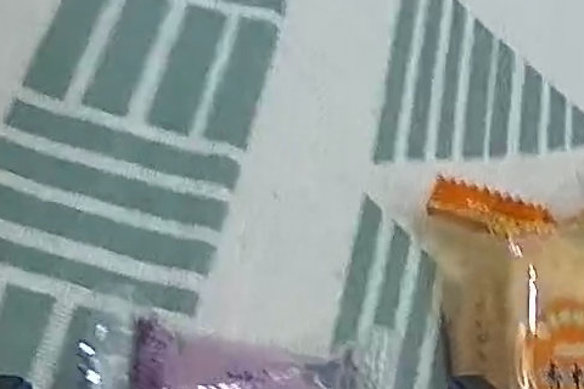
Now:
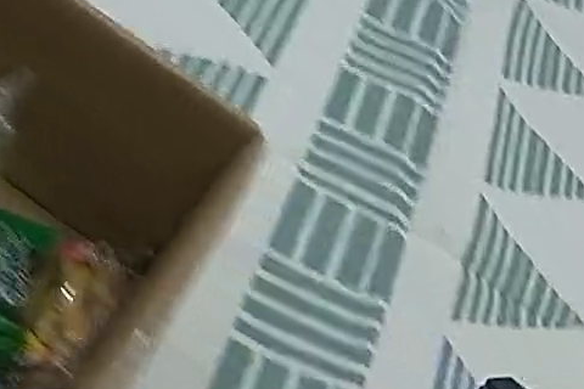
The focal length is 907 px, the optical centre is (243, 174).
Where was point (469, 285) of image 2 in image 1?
out of view
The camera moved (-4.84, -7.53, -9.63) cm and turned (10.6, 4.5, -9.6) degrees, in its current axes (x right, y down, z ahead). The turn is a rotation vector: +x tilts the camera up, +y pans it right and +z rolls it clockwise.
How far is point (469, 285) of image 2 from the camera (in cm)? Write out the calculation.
In image 1: out of view, so can't triangulate
Depth by eye ~ 37.4 cm
